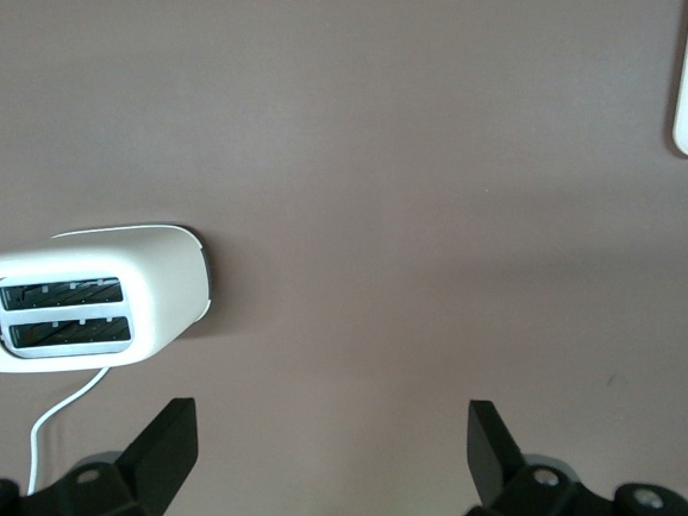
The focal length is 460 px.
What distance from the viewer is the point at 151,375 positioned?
0.664 meters

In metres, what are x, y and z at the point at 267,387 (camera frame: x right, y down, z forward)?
(-0.108, 0.182, 0.655)

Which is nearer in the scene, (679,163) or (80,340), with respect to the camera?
(80,340)

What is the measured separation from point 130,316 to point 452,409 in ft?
1.422

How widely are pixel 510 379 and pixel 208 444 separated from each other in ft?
1.448

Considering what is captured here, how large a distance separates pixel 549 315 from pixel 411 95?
0.340 m

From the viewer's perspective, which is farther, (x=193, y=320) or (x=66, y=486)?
(x=193, y=320)

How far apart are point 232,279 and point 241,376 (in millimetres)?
140

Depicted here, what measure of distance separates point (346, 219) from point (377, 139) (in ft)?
0.354

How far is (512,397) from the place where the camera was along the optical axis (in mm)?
632

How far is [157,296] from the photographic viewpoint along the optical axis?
1.594 ft

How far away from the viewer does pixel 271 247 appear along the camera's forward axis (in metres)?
0.614

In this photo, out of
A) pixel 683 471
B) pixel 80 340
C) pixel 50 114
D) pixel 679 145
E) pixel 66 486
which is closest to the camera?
pixel 66 486

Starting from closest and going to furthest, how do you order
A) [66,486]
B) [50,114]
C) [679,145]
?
[66,486]
[679,145]
[50,114]

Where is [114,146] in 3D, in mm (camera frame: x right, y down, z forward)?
(-295, -144, 601)

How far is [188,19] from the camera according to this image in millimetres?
563

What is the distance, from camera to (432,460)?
0.660m

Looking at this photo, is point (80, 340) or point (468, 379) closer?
point (80, 340)

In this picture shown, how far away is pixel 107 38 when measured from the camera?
57.4cm

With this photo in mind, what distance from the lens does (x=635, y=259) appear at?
1.910 ft

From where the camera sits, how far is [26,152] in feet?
2.004

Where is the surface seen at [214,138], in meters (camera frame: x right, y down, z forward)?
(-0.164, -0.152, 0.590)

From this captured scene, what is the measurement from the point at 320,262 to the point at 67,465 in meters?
0.499
